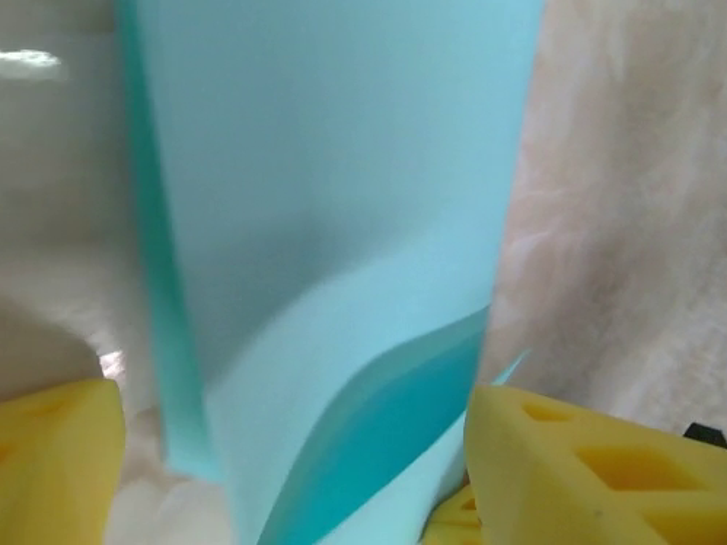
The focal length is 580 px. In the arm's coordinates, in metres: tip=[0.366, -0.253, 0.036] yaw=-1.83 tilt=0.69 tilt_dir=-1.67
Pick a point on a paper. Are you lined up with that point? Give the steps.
Paper: at (329, 181)
Spot straight below the gripper: (226, 350)
Gap right in the picture ≈ 0.024 m
Gap up in the picture ≈ 0.029 m
Picture right, in the arm's axes = (cos(yaw), sin(yaw)) = (cos(-1.83), sin(-1.83)) = (-0.256, -0.967)
Picture up, in the arm's axes = (-sin(yaw), cos(yaw)) = (0.967, -0.256)
Move = gap right × picture right + gap up × picture up = 0.024 × (-0.256, -0.967) + 0.029 × (0.967, -0.256) = (0.022, -0.031) m
New position = tip + move = (0.366, -0.253) + (0.022, -0.031) = (0.388, -0.284) m
Length of the move = √(0.022² + (-0.031)²) = 0.038 m
Lined up (within 0.02 m)? 0.038 ≥ 0.02, so no
